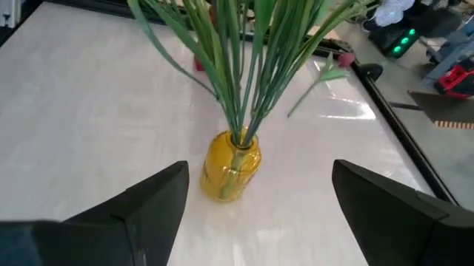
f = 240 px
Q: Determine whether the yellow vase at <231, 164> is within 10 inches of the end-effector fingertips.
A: Yes
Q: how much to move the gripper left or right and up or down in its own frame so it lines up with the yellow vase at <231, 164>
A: 0.6 inches left, 2.6 inches down
